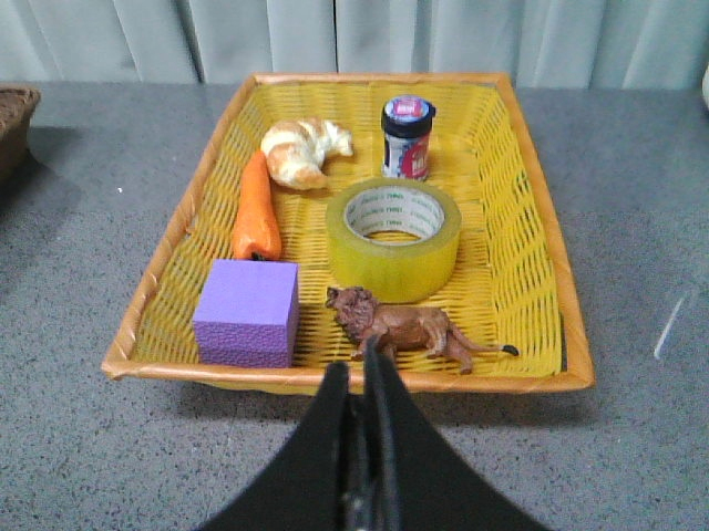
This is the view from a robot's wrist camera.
Query: Straight-line distance, gripper fingertips to the tape?
A. 4.3 cm
B. 15.5 cm
C. 29.5 cm
D. 8.1 cm
Result: C
Query: Tell me the distance from the camera to the purple sponge.
A. 34.7 cm
B. 16.6 cm
Result: A
Query: If we only count the gripper's forward direction, how far is the carrot from the fingertips?
A. 81.5 cm
B. 129.3 cm
C. 32.3 cm
D. 51.3 cm
Result: C
